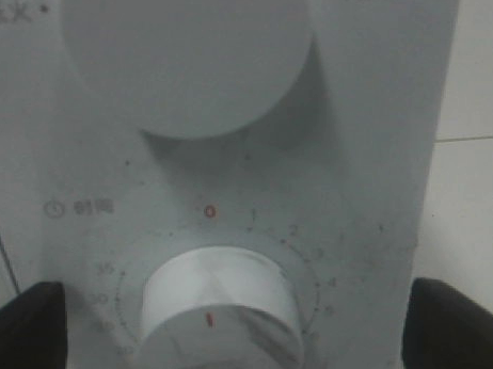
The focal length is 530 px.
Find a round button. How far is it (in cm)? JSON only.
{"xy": [189, 35], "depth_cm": 7.7}
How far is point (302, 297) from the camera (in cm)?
13.0
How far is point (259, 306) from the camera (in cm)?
11.0
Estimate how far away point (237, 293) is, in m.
0.110
